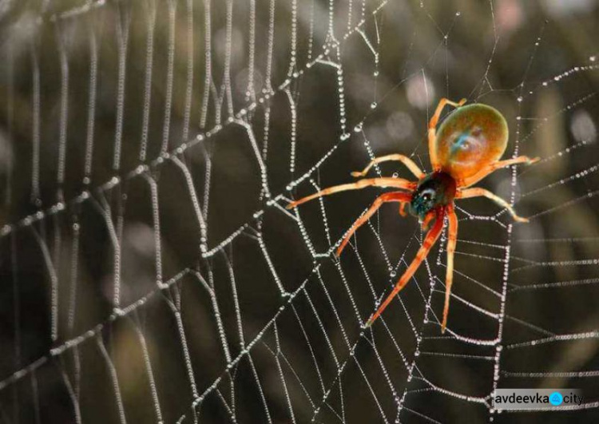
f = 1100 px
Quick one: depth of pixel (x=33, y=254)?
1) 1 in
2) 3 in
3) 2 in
2)
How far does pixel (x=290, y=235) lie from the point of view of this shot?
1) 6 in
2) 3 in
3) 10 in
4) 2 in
2)
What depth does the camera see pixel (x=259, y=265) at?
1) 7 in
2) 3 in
2)
